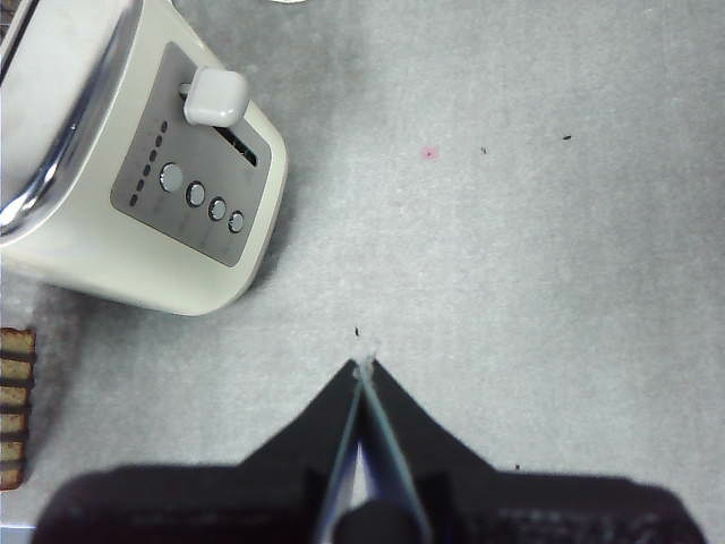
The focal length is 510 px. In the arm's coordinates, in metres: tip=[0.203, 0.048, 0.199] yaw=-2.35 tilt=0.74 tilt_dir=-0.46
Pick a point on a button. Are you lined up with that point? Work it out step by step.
Button: pixel (172, 175)
Where the gripper would land, going straight down: (455, 410)
Error right in the image ~ -0.116 m
Error up in the image ~ 0.105 m
Image right, in the arm's axes = (cos(yaw), sin(yaw)) = (cos(-2.35), sin(-2.35)) = (-0.703, -0.711)
Image up, in the arm's axes = (-sin(yaw), cos(yaw)) = (0.711, -0.703)
Move = error right * image right + error up * image up = -0.116 * (-0.703, -0.711) + 0.105 * (0.711, -0.703) = (0.156, 0.009) m
Goal = tip + move = (0.203, 0.048) + (0.156, 0.009) = (0.359, 0.057) m
Distance to move = sqrt(0.156**2 + 0.009**2) = 0.156 m
Lined up (within 0.02 m)? 0.156 >= 0.02, so no
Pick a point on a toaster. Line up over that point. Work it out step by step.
Toaster: pixel (144, 164)
Where the gripper would land, going straight down: (455, 410)
Error right in the image ~ -0.117 m
Error up in the image ~ 0.100 m
Image right, in the arm's axes = (cos(yaw), sin(yaw)) = (cos(-2.35), sin(-2.35)) = (-0.703, -0.711)
Image up, in the arm's axes = (-sin(yaw), cos(yaw)) = (0.711, -0.703)
Move = error right * image right + error up * image up = -0.117 * (-0.703, -0.711) + 0.100 * (0.711, -0.703) = (0.153, 0.013) m
Goal = tip + move = (0.203, 0.048) + (0.153, 0.013) = (0.356, 0.061) m
Distance to move = sqrt(0.153**2 + 0.013**2) = 0.154 m
Lined up before the move (within 0.02 m)? 0.154 >= 0.02, so no
